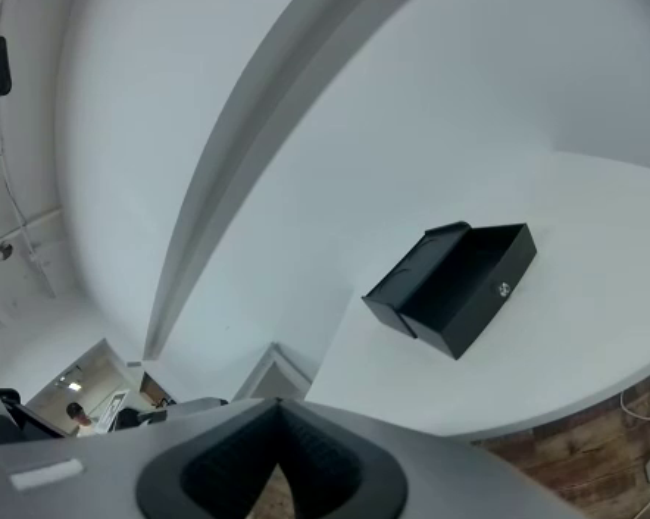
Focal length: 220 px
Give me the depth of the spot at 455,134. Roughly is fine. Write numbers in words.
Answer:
fifty-six centimetres
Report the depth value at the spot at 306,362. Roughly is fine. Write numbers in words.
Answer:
one hundred eleven centimetres
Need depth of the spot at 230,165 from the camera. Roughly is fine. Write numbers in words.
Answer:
seventy-seven centimetres
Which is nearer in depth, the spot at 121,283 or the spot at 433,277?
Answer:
the spot at 433,277
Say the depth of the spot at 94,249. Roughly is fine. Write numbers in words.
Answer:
one hundred thirty-two centimetres
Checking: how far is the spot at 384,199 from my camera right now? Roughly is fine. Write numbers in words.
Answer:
sixty-nine centimetres
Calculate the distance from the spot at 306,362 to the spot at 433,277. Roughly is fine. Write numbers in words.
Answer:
ninety-three centimetres
